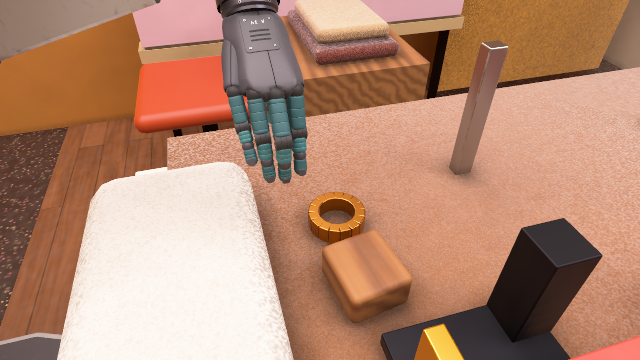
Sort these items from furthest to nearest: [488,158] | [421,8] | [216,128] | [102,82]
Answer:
[102,82], [421,8], [216,128], [488,158]

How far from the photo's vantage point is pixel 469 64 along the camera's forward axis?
2414 millimetres

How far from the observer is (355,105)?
140.2 centimetres

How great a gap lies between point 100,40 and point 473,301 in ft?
7.152

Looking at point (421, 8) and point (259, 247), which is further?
point (421, 8)

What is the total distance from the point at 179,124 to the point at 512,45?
2.022 m

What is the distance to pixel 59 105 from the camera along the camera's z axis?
218.4 cm

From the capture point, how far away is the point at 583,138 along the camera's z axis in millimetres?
768

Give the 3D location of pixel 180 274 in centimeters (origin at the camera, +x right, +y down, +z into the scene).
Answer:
(-14.8, 10.0, 43.3)

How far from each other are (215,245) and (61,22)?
26.8 centimetres

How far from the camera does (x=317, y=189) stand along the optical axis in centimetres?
65.8

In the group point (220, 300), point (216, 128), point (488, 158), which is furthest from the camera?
point (216, 128)

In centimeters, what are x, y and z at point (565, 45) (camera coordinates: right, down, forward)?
(151.9, -83.2, 252.6)

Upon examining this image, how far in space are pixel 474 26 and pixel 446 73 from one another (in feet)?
0.945

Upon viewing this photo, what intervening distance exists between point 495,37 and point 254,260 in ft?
7.745

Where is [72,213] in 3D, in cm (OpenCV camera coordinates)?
(-105.4, 14.3, 173.8)

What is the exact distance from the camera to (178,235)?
47.6 centimetres

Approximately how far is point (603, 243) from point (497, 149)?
23.6 cm

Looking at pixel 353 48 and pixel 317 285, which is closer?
pixel 317 285

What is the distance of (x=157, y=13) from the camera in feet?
5.459

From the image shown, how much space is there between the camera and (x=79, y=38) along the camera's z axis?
201.1 centimetres

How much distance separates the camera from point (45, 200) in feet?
5.906

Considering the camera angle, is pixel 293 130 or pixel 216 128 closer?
pixel 293 130
